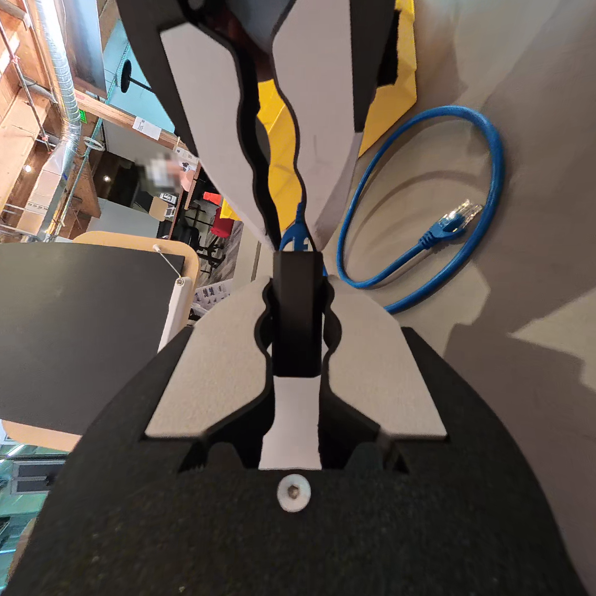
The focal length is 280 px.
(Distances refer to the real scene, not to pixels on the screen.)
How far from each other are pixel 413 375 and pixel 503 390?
0.097 m

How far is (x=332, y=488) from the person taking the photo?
0.049 meters

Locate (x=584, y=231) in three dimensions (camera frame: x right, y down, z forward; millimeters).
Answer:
(130, -30, 125)

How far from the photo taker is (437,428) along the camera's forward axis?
0.063 m

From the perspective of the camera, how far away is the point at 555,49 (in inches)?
6.14

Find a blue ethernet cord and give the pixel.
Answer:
(494, 170)

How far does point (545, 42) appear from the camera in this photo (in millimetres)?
162

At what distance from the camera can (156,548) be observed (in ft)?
0.139

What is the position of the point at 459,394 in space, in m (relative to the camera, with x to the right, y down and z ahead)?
(0.042, 0.025, 0.071)

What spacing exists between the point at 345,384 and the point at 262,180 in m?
0.099

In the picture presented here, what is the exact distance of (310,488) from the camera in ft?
0.163

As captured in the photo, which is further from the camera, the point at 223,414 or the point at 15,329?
the point at 15,329

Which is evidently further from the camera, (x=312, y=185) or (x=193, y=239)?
(x=193, y=239)

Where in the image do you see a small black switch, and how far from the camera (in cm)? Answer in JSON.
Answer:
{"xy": [296, 327], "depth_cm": 11.2}

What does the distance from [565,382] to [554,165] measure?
0.108 metres

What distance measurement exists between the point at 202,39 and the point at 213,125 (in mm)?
25

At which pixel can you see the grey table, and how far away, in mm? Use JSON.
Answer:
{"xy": [540, 77], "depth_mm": 159}

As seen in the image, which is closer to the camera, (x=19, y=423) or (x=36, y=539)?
(x=36, y=539)

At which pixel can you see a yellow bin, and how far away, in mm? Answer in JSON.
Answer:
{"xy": [394, 106], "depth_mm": 253}

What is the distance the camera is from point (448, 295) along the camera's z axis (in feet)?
0.574

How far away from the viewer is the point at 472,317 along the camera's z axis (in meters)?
0.159
